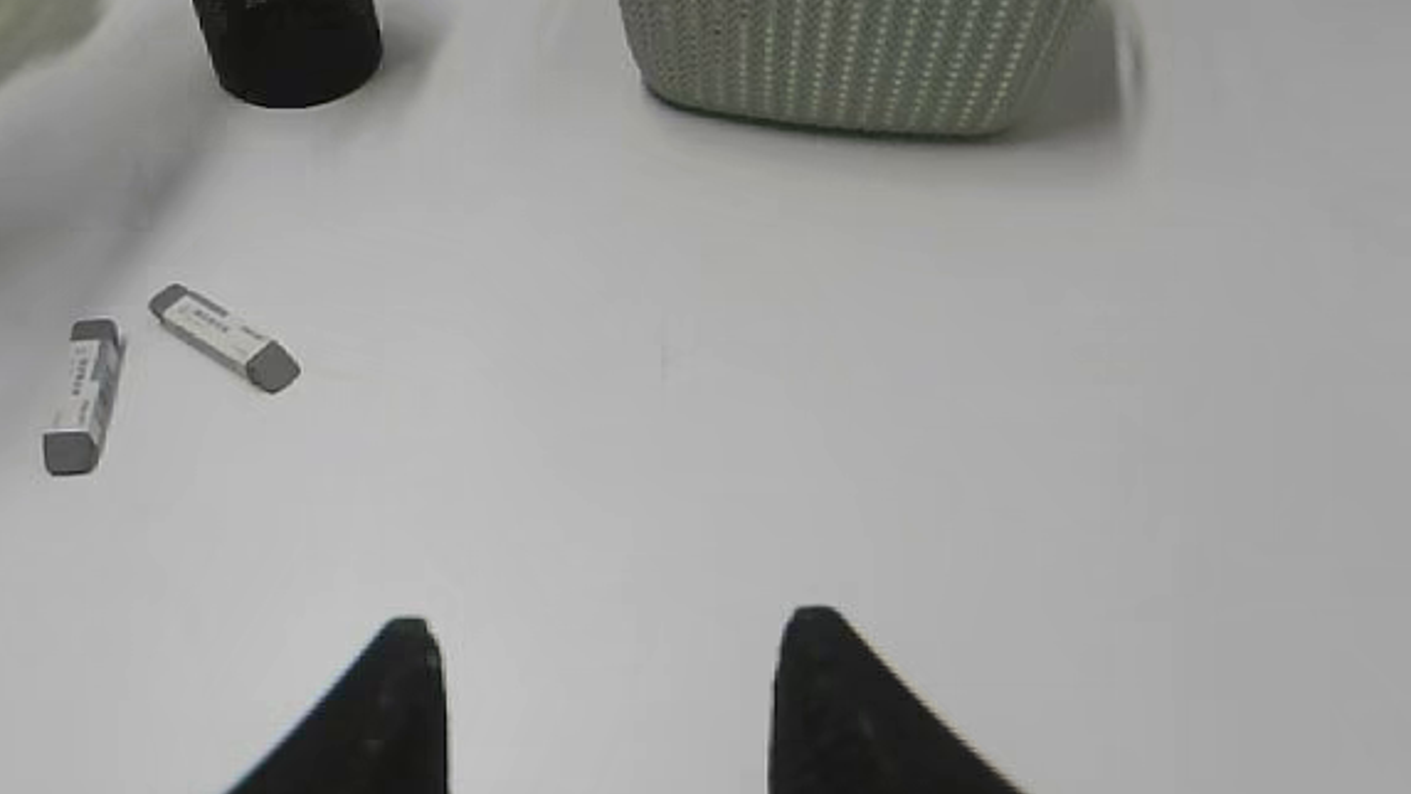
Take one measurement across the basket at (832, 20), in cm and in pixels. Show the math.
Physical size ≈ 17.2 cm
Opposite edges: (625, 23), (1076, 23)
Size in the image = 1076 - 625 = 451 px
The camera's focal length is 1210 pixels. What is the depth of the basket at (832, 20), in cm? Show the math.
Distance = focal length · physical size / size in the image = 1210 · 17.2 / 451 = 46.1 cm
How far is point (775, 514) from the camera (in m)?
0.391
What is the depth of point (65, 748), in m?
0.348
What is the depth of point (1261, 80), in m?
0.524
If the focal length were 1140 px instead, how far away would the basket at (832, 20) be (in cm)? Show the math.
Distance = focal length · physical size / size in the image = 1140 · 17.2 / 451 = 43.5 cm
